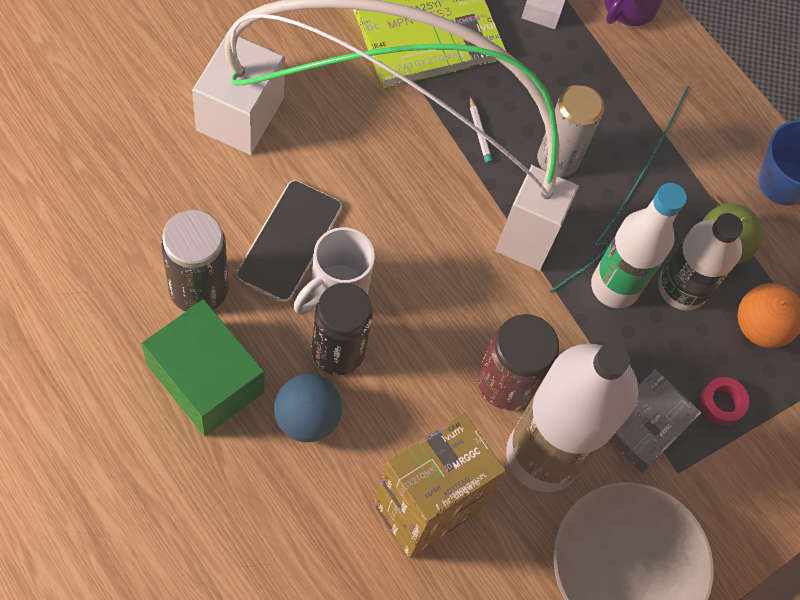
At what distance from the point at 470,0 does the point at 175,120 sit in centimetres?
40.8

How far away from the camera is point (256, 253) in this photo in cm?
150.8

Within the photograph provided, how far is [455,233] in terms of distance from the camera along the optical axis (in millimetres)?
1552

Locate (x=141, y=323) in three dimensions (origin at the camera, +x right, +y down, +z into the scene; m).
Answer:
(-0.292, 0.027, 1.470)

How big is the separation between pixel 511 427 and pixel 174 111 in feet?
1.83

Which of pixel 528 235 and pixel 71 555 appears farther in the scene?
pixel 528 235

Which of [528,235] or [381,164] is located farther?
[381,164]

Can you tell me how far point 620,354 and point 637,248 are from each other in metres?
0.26

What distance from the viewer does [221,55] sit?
150.5 cm

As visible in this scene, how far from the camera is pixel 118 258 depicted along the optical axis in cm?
149.8

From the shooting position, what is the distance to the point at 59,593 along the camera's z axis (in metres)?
1.35

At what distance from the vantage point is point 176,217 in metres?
1.37

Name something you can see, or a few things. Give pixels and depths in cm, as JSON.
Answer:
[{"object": "box", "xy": [437, 484], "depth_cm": 125.5}]

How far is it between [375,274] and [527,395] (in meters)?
0.24

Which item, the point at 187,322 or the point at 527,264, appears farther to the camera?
the point at 527,264

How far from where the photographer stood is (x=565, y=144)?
4.986 feet

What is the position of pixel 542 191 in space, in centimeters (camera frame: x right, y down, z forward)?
(15.8, -12.0, 143.7)

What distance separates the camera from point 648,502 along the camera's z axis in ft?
4.63
